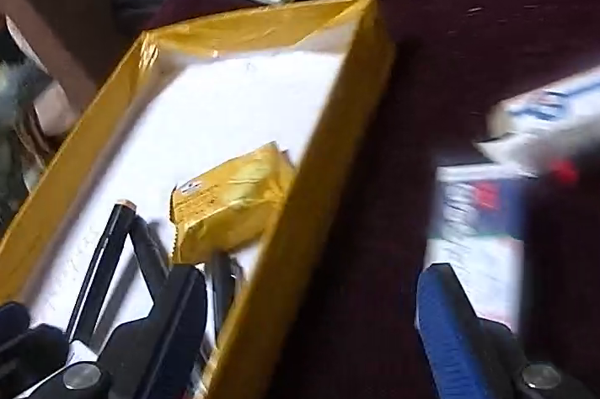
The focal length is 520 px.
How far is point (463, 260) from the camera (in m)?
0.189
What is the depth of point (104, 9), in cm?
133.1
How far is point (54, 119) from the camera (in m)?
1.605
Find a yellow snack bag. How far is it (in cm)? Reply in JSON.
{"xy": [225, 206], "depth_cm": 27.1}
